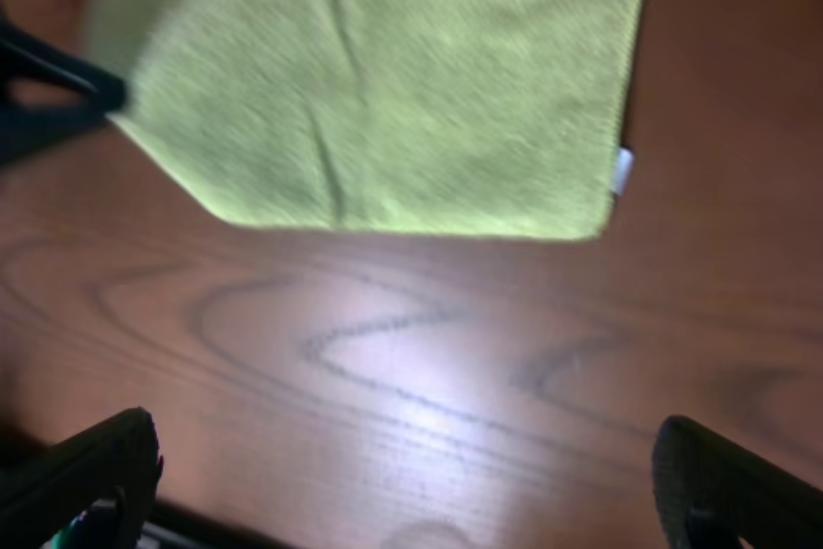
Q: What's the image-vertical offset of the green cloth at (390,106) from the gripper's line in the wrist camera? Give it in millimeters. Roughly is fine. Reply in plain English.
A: The gripper's vertical error to the green cloth at (390,106), expressed in its own frame, is 32 millimeters up.
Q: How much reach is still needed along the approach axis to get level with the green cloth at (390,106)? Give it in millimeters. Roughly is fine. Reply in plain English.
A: The remaining forward travel before the fingers are even with the green cloth at (390,106) is 222 millimeters.
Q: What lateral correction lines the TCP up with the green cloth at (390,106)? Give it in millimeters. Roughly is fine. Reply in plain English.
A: Lining my fingers up with the green cloth at (390,106) takes a sideways move of 7 millimeters left.
